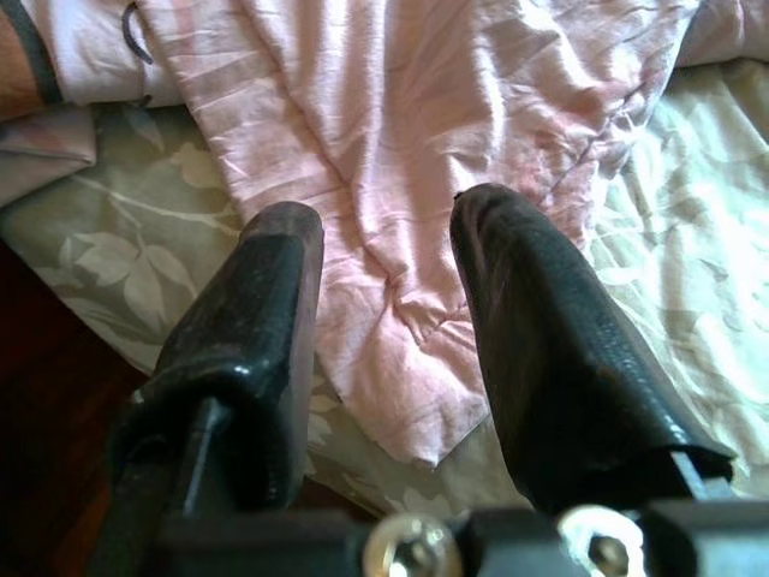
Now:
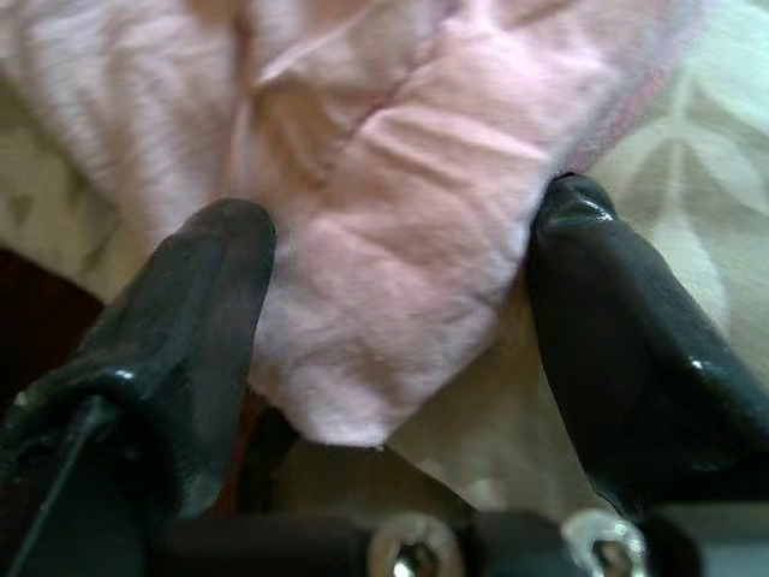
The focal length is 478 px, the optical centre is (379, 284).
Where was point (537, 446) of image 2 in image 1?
[471, 461]
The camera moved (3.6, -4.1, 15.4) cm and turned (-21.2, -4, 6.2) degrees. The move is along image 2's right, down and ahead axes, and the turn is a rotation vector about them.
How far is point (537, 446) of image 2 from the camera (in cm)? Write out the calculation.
Same point in image 1: (471, 461)
Lens distortion: small
Corrected for the turn = (471, 461) rotated by (21.2, 4, -6.2) degrees = (508, 266)
Parallax in y = 266 - 446 = -180 px
Pixels from centre = 266 - 284 = -18 px
Depth = (focal length × move down - pixels from centre × move ahead) / parallax = (478 × (-4.1) - (-18) × 15.4) / (-180) = (-1959.8 - (-277.2)) / (-180) = -1682.6 / (-180) = 9.3 cm
